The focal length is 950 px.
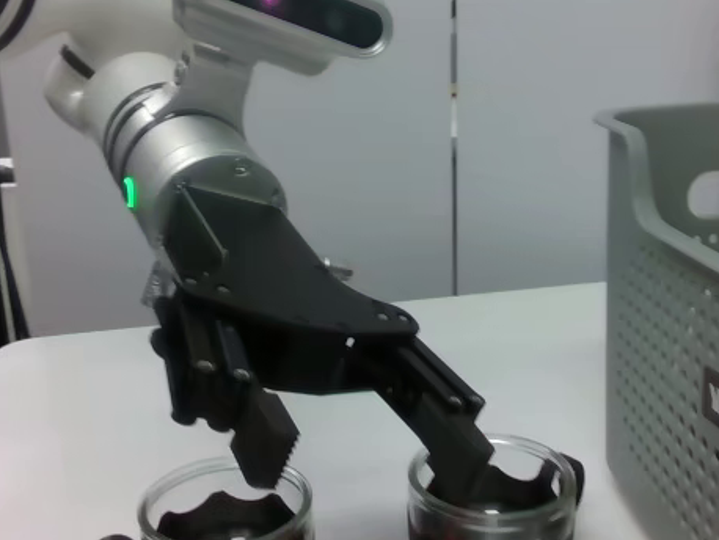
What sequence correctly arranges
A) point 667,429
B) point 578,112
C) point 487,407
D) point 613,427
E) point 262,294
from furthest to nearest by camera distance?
point 578,112 → point 487,407 → point 613,427 → point 667,429 → point 262,294

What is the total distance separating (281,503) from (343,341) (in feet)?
0.371

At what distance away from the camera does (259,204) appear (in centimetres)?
41.8

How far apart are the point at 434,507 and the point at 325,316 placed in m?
0.105

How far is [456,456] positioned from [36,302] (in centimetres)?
65.3

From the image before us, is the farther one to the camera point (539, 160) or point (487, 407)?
point (539, 160)

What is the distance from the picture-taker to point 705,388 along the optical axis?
38.4cm

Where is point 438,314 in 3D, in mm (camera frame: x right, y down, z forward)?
(64, 36, 761)

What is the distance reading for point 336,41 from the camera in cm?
41.6

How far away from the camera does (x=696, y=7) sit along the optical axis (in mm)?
827

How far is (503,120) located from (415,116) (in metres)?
0.081

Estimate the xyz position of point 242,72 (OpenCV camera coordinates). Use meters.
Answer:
(-0.053, -0.090, 0.432)

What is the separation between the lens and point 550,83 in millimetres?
858

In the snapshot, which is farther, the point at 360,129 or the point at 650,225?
the point at 360,129

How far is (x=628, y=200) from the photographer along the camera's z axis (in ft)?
1.433

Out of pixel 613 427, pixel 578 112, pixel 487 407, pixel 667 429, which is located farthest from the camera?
pixel 578 112

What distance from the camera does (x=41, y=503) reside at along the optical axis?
0.518 meters

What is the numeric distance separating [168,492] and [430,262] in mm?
507

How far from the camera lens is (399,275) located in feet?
3.005

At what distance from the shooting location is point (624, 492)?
48.7 centimetres

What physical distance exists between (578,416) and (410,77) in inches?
15.17

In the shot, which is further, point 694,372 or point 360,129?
point 360,129

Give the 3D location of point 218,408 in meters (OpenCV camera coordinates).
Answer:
(-0.050, 0.049, 0.340)
